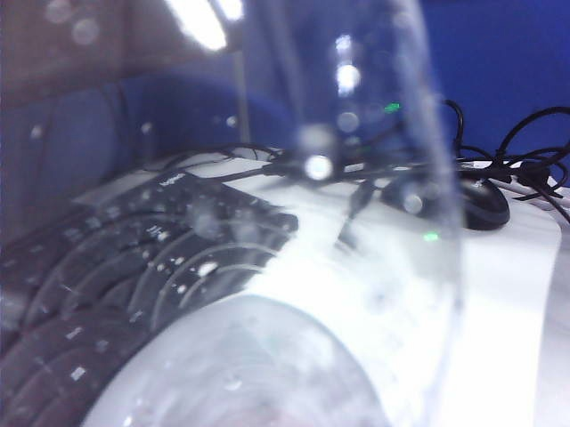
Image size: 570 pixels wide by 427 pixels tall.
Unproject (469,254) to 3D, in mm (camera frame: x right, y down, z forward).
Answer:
(139, 32, 317)

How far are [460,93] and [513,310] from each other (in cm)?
35.1

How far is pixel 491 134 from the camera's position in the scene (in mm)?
533

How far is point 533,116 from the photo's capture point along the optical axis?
429 mm

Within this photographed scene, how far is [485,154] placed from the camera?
417 mm

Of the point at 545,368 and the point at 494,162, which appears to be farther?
the point at 494,162

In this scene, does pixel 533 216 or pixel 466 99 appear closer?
pixel 533 216

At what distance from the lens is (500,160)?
1.435ft

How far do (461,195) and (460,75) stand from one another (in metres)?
0.248

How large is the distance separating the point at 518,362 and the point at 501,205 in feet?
0.493

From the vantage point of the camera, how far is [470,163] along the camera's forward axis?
46.8cm

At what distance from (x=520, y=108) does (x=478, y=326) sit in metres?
0.364

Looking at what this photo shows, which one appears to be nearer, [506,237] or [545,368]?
[545,368]

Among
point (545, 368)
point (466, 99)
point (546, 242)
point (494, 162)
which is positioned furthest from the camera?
point (466, 99)

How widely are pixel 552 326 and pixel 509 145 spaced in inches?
11.94

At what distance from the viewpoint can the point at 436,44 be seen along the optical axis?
0.515 m

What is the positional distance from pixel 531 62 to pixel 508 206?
0.242 metres

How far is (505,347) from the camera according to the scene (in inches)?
9.43

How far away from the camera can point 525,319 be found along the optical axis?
25.8 cm

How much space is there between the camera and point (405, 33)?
1.711 feet

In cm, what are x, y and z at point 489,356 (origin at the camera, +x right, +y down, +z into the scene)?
(11.4, 8.2, 23.5)

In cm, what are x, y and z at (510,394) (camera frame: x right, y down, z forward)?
(11.5, 9.5, 21.3)

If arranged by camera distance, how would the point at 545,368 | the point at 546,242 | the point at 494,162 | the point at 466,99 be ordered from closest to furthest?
the point at 545,368 < the point at 546,242 < the point at 494,162 < the point at 466,99
